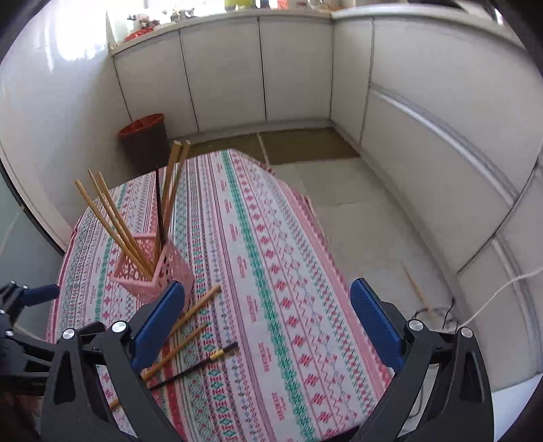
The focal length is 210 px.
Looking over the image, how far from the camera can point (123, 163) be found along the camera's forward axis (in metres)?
0.874

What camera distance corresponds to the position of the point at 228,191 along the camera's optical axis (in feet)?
1.461

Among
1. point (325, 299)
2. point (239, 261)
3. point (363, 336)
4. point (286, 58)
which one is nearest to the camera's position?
point (363, 336)

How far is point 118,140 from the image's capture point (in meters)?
0.816

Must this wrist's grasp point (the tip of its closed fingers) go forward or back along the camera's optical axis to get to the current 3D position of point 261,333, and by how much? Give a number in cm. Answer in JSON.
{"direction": "forward", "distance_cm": 12.0}

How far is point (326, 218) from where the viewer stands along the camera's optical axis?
721 millimetres

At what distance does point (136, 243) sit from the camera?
243mm

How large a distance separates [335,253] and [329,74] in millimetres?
998

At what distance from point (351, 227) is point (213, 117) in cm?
94.0

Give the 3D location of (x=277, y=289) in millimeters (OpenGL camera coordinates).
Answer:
(14, -93, -290)

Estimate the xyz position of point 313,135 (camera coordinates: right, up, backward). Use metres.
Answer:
(0.268, 0.525, -1.142)

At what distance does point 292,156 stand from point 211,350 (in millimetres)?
946

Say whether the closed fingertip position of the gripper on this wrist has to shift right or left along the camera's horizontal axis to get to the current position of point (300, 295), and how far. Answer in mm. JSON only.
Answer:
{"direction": "right", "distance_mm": 45}

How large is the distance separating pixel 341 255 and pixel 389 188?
42.9cm

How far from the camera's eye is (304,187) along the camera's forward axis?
0.838m

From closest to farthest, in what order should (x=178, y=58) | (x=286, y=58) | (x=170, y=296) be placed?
(x=170, y=296) < (x=178, y=58) < (x=286, y=58)

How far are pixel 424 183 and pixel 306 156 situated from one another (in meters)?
0.600

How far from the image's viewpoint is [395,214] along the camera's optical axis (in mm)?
708

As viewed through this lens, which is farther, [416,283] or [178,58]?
[178,58]

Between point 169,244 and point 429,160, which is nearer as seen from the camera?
point 169,244

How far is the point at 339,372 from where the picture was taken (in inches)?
7.97

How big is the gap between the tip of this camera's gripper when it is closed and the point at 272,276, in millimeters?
180

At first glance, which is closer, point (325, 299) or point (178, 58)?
point (325, 299)

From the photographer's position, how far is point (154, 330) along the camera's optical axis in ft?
0.238

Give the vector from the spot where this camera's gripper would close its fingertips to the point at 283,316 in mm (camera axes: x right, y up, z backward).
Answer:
(19, -87, -134)

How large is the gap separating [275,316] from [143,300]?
0.186m

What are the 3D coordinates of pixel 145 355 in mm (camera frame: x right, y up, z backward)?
(-49, -52, -61)
